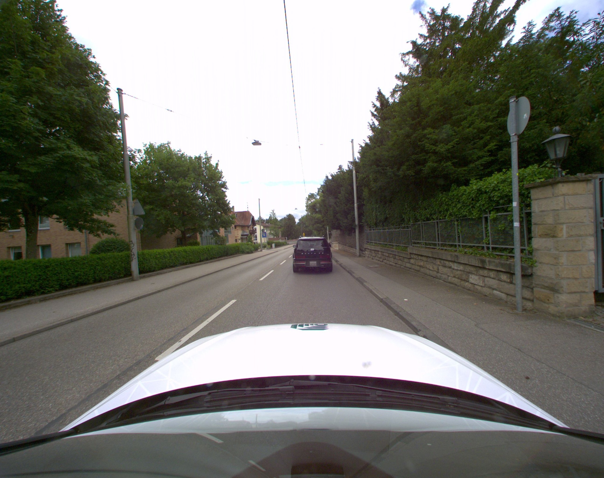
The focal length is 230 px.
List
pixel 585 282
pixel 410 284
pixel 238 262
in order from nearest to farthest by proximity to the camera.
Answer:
1. pixel 585 282
2. pixel 410 284
3. pixel 238 262

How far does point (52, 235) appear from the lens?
2177 centimetres

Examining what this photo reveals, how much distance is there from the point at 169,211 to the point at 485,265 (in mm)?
26136

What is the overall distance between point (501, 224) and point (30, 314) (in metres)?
11.4

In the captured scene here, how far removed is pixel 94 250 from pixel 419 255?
92.0 feet

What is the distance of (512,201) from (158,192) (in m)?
23.6

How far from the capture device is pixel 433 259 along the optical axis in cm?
685

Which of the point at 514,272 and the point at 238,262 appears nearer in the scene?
the point at 514,272

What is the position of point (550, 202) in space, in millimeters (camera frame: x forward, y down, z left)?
(3464, -538, -3745)

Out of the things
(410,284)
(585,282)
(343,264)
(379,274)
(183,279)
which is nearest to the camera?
(585,282)

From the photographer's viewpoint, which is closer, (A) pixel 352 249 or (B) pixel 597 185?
(B) pixel 597 185

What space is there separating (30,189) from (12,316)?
4.16 metres

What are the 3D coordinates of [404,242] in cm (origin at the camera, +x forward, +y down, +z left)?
(942, 20, -408)

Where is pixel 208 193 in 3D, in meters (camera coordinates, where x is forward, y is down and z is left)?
(22.47, -4.31, 9.71)

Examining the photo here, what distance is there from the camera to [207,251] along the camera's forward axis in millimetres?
19571

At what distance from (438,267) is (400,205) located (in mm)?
3337

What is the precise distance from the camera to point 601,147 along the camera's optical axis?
4.81 m

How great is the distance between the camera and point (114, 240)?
18615 mm

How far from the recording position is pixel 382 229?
12708mm

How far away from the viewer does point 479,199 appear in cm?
489

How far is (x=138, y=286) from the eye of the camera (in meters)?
9.54

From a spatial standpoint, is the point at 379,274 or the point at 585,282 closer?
the point at 585,282

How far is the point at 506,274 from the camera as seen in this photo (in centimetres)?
429
